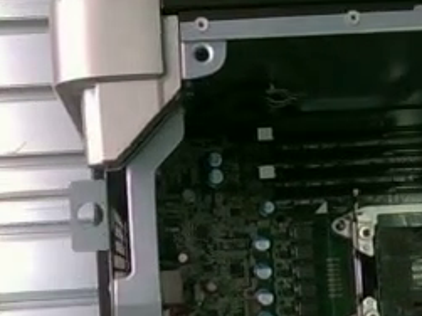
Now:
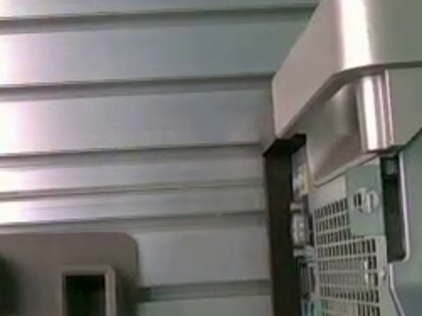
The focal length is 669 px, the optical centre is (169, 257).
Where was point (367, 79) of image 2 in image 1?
[87, 93]
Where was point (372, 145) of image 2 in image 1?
[91, 159]
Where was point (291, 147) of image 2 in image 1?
hidden
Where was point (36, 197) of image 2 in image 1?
out of view
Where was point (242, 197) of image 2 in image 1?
hidden
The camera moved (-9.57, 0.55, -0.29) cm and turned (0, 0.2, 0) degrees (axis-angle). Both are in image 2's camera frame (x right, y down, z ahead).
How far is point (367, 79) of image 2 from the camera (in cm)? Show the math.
Same point in image 1: (87, 93)
Lens distortion: small
Without the rotation = (87, 93) rotated by (0, -0.2, 0) degrees = (85, 93)
Shift in x = 85 − 367 = -282 px
Pixels from centre = 85 − 169 = -84 px
Depth = (focal length × move right − pixels from centre × move ahead) ÷ shift = (669 × (-9.57) − (-84) × (-0.29)) ÷ (-282) = (-6402.33 − 24.36) ÷ (-282) = -6426.69 ÷ (-282) = 22.8 cm
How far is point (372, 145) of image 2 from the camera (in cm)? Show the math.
Same point in image 1: (91, 159)
Lens distortion: small
Without the rotation = (91, 159) rotated by (0, -0.2, 0) degrees = (89, 159)
Shift in x = 89 − 372 = -283 px
Pixels from centre = 89 − 169 = -80 px
Depth = (focal length × move right − pixels from centre × move ahead) ÷ shift = (669 × (-9.57) − (-80) × (-0.29)) ÷ (-283) = (-6402.33 − 23.2) ÷ (-283) = -6425.53 ÷ (-283) = 22.7 cm
